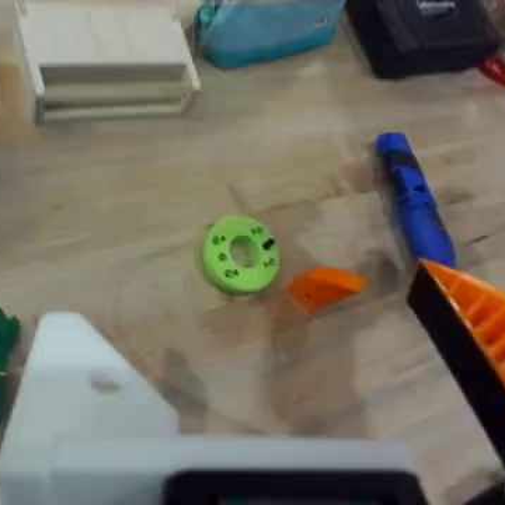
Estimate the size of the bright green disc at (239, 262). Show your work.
Actual span ≈ 8.8 cm
Edge pixels: (239, 216), (239, 293)
Apparent span = 293 − 216 = 77 px
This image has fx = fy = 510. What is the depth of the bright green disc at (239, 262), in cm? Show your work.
Distance from the camera = focal length × actual span / apparent span = 510 × 8.8 / 77 = 58.3 cm
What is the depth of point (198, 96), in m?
0.638
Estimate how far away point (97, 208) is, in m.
0.543
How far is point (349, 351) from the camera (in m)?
0.592
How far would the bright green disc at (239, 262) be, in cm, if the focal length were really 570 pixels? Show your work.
Distance from the camera = focal length × actual span / apparent span = 570 × 8.8 / 77 = 65.1 cm
